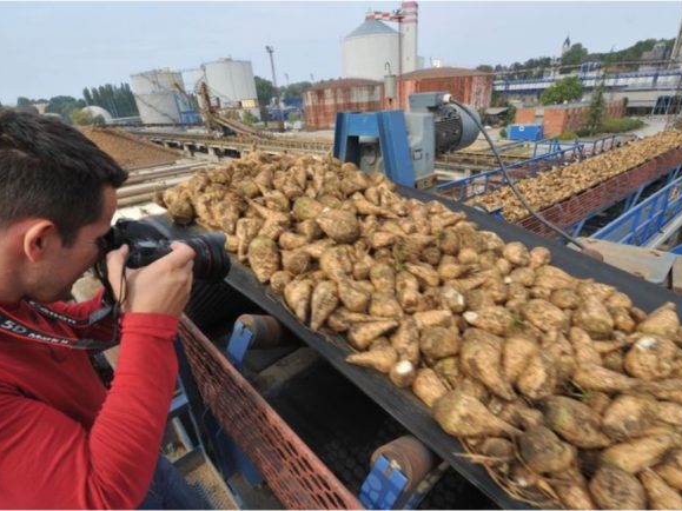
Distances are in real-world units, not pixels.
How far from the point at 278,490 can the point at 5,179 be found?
152cm

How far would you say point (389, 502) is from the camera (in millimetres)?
1182

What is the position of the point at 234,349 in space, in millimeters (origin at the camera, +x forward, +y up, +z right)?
(1782, -452, -506)

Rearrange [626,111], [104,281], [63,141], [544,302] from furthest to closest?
[626,111] → [544,302] → [104,281] → [63,141]

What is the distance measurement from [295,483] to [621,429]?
117 cm

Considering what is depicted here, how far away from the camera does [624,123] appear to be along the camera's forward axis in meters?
24.8

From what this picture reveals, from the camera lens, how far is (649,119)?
30.0m

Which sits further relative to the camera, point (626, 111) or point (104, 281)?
point (626, 111)

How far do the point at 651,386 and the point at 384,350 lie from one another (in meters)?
1.01

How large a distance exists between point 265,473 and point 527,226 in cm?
436

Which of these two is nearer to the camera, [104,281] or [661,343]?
[104,281]

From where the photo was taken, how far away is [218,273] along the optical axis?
4.89 feet

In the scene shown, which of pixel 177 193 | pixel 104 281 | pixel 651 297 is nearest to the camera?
pixel 104 281

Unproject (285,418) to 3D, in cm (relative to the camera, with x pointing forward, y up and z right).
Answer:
(184, -82, -27)

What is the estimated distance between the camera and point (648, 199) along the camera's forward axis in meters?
5.08

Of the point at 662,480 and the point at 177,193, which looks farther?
the point at 177,193

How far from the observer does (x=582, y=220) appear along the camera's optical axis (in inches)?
212

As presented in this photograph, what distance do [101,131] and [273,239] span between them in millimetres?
18653

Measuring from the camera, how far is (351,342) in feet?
5.37

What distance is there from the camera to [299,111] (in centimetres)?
4890

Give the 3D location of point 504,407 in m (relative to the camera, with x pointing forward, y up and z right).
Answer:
(1.26, -0.54, 0.58)

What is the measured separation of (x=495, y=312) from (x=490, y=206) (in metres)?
4.23

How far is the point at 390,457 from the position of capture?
3.95ft
